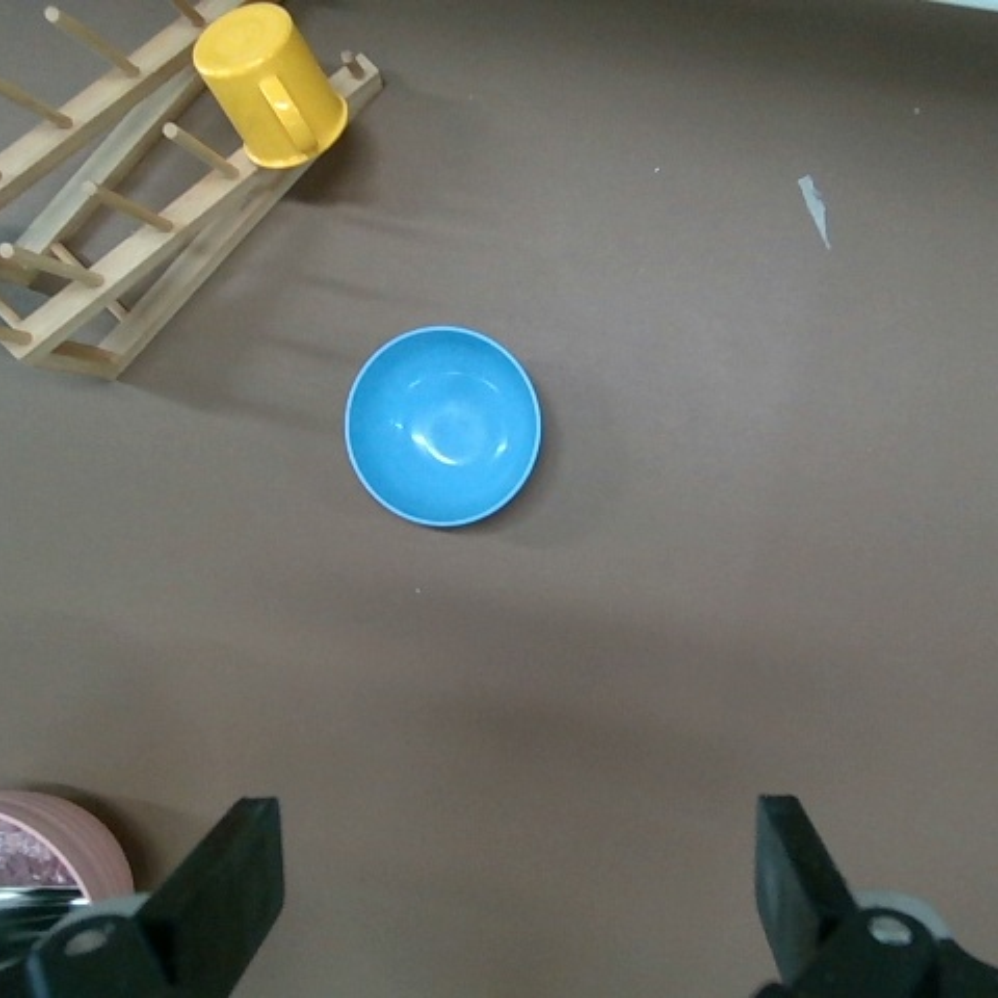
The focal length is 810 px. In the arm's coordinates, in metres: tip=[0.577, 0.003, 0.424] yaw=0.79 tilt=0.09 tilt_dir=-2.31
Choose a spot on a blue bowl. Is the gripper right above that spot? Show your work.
Blue bowl: at (443, 416)
Where the gripper would land: (610, 538)
Offset right in the picture ≈ -0.118 m
Offset up in the picture ≈ 0.092 m
Picture right, in the arm's axes = (cos(yaw), sin(yaw)) = (cos(0.79), sin(0.79)) = (0.704, 0.710)
Picture up, in the arm's axes = (-sin(yaw), cos(yaw)) = (-0.710, 0.704)
Move = offset right · picture right + offset up · picture up = -0.118 · (0.704, 0.710) + 0.092 · (-0.710, 0.704) = (-0.148, -0.019) m
Goal = tip + move = (0.577, 0.003) + (-0.148, -0.019) = (0.429, -0.016) m
Distance to move = √((-0.148)² + (-0.019)²) = 0.149 m
Lined up (within 0.02 m)? 0.149 ≥ 0.02, so no
